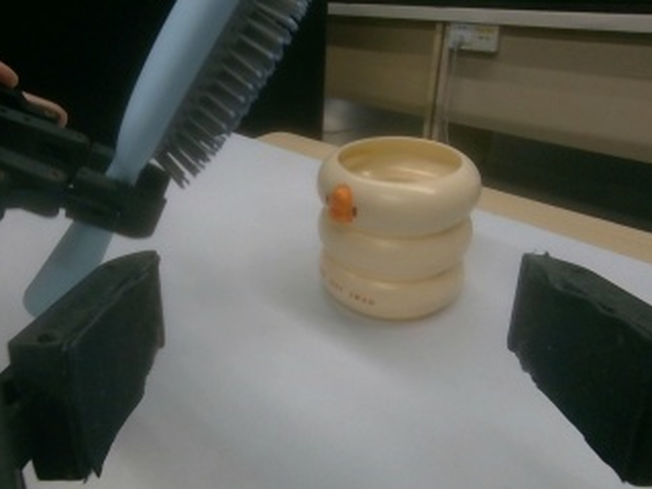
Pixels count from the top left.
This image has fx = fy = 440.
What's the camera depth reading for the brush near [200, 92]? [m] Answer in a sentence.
The depth is 0.170 meters.
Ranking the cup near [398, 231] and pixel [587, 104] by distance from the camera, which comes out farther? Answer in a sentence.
Pixel [587, 104] sits farther back.
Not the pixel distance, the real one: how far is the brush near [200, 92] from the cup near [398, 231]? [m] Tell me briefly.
About 0.140 meters, straight-line.
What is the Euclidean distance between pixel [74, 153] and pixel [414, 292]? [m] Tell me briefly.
approx 0.209 meters
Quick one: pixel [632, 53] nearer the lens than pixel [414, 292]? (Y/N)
N.
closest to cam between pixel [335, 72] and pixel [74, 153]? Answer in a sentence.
Pretty sure it's pixel [74, 153].
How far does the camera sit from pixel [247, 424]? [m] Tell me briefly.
About 0.235 meters.
